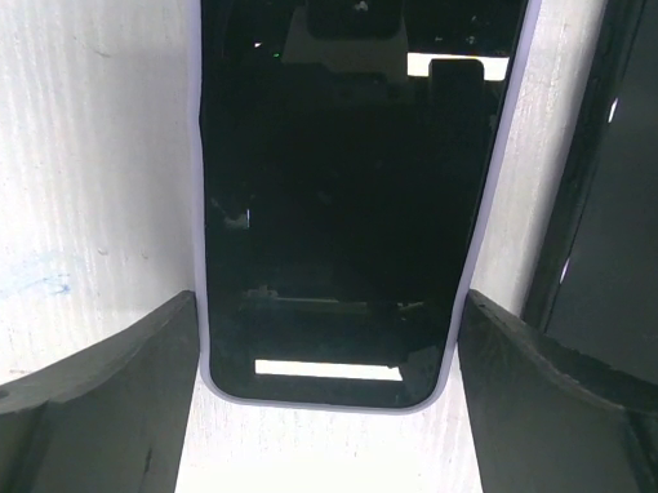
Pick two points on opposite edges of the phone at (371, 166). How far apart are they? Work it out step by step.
Actual size ≈ 6.9 cm
Opposite edges: (201, 165), (488, 168)
Size in pixels = √((488 - 201)² + (168 - 165)²) = 287 px
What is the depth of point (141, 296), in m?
0.152
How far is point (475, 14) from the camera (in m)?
0.107
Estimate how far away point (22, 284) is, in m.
0.149
